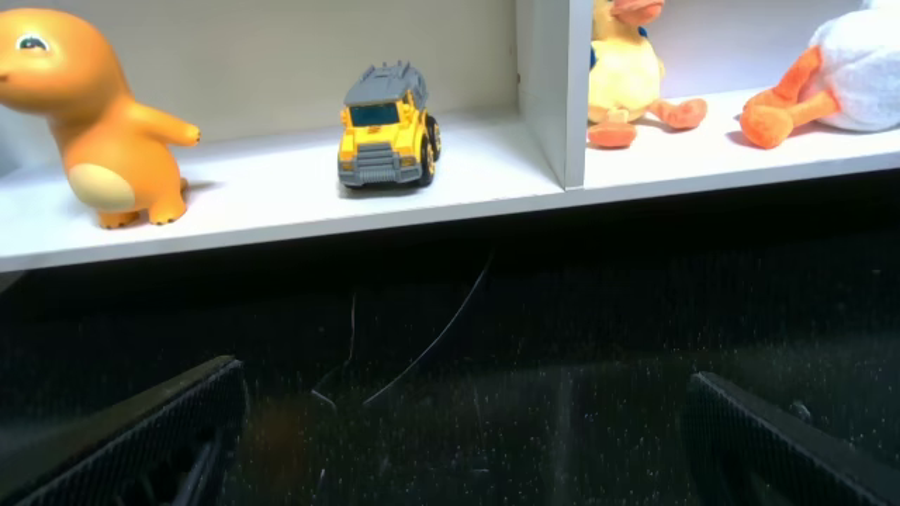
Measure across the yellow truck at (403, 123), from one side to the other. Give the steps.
True size: about 7.2 cm
Opposite edges: (344, 125), (437, 123)
Size in the image = sqrt((437 - 344)^2 + (125 - 123)^2) = 93 px
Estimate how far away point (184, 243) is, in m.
0.309
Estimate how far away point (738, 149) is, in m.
0.303
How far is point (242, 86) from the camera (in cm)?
43.9
